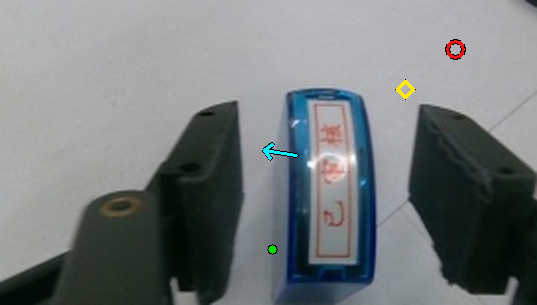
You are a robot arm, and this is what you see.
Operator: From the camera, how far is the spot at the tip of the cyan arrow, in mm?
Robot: ~156 millimeters
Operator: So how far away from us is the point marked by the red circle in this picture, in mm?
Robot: ~176 millimeters
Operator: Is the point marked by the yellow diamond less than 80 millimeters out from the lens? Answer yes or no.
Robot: no
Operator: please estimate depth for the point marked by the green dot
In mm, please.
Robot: ~141 millimeters
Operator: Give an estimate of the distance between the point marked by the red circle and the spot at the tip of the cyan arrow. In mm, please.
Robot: ~92 millimeters
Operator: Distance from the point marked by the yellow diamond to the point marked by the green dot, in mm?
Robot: ~83 millimeters
